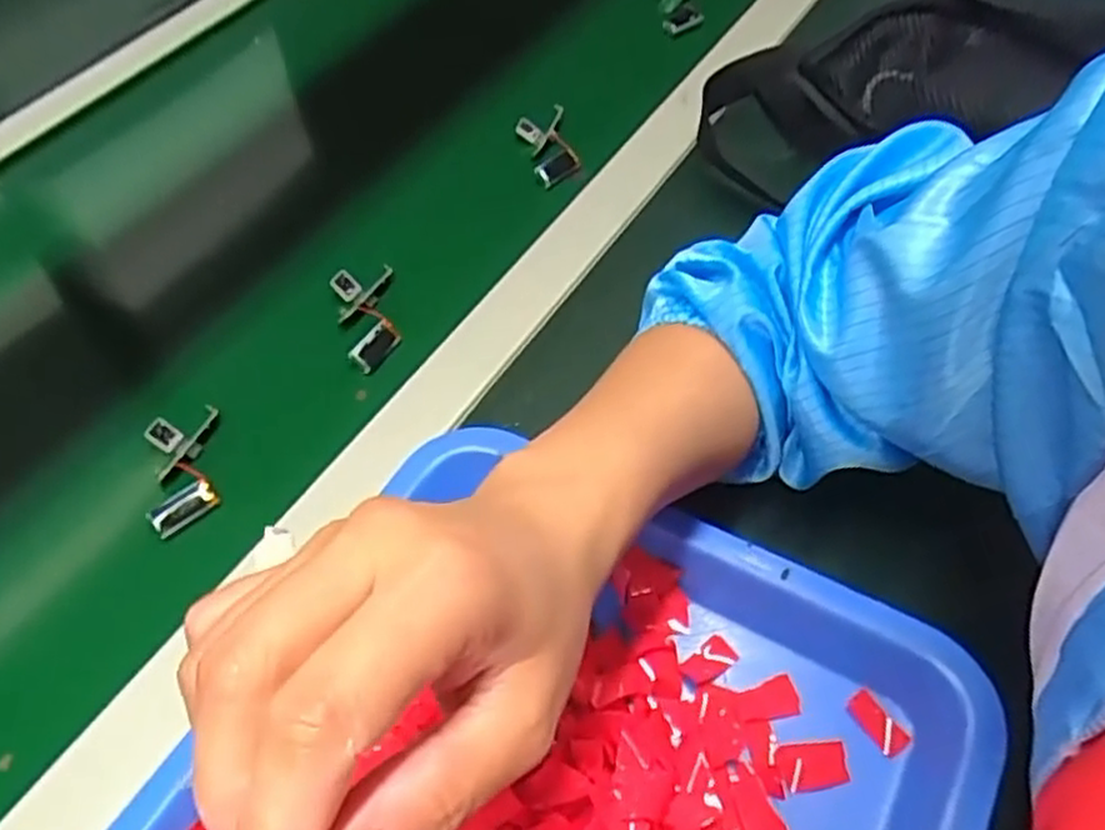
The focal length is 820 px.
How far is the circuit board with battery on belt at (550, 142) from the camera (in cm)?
55.7
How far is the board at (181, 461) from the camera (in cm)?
41.6
